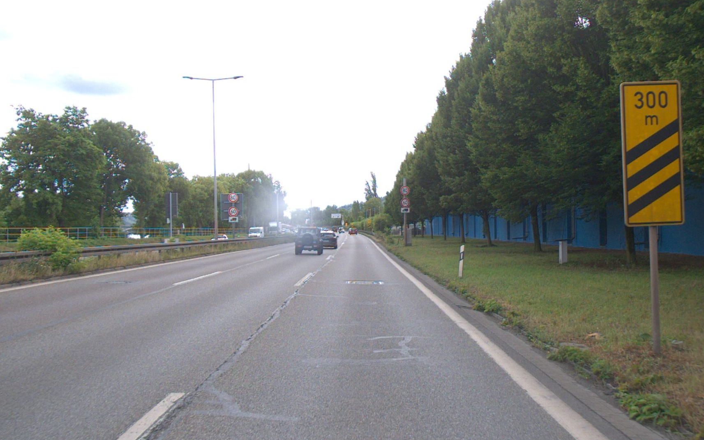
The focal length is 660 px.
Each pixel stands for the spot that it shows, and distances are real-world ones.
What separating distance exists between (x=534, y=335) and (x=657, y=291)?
6174mm

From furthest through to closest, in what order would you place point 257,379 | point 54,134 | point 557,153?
point 54,134 > point 557,153 > point 257,379

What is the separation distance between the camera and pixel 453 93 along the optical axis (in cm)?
3758

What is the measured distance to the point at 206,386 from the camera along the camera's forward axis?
654 centimetres

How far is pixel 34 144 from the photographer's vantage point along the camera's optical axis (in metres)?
66.0

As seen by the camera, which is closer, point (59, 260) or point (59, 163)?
point (59, 260)

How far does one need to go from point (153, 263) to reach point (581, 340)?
2274 centimetres

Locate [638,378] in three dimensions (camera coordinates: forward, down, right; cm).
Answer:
(646, 150, 284)

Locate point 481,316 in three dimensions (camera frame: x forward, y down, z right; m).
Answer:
(12.47, 1.73, 2.45)

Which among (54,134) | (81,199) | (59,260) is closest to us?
(59,260)

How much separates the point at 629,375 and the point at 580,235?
133ft

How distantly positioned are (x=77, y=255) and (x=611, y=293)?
15721mm

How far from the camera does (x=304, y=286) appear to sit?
1841cm

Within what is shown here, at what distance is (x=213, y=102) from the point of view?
150 ft

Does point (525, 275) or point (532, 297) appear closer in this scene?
point (532, 297)

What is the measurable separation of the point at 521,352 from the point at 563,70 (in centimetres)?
1474

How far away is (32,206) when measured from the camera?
217ft

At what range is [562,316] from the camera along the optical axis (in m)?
11.1

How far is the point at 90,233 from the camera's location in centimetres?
7836

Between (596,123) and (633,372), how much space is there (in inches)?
603

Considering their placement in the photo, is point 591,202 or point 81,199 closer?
point 591,202

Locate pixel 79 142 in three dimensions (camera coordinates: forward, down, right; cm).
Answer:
(6576, -719, -2656)

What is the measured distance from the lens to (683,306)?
11417 millimetres
